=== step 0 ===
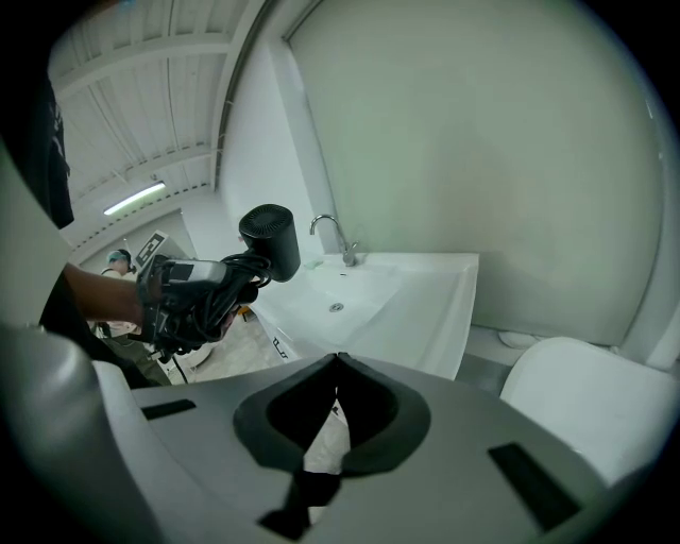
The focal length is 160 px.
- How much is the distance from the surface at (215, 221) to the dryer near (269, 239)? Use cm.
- 427.1 centimetres.
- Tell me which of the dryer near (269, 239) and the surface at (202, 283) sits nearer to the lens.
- The surface at (202, 283).
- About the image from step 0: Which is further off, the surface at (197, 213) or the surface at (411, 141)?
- The surface at (197, 213).
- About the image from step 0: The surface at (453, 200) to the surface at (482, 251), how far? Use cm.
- 21.9 centimetres.
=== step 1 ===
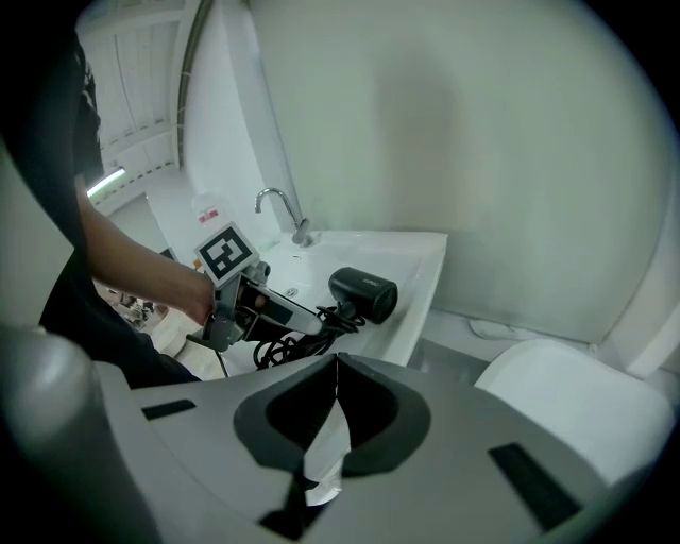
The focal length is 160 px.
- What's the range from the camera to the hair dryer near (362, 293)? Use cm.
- 23.6 centimetres.
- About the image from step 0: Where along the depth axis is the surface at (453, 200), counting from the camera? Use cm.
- 48.5 centimetres.
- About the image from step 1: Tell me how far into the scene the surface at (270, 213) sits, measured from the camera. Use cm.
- 77.8 centimetres.
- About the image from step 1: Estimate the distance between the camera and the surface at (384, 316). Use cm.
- 24.5 centimetres.
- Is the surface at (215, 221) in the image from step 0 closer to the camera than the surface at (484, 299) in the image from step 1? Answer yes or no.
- No.
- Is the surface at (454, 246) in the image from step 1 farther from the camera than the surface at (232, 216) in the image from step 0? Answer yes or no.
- No.
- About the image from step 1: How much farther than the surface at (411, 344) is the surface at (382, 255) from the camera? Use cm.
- 27.9 centimetres.
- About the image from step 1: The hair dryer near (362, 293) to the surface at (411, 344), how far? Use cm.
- 9.9 centimetres.
